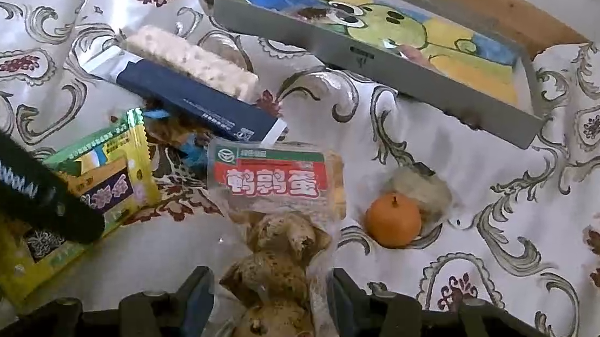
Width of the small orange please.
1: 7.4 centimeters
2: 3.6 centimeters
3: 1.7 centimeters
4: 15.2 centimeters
2
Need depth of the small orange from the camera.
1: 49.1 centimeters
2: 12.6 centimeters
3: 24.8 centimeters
3
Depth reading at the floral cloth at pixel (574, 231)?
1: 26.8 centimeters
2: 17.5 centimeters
1
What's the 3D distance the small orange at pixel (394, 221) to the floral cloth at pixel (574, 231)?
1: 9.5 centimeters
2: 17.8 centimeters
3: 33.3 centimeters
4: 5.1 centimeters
2
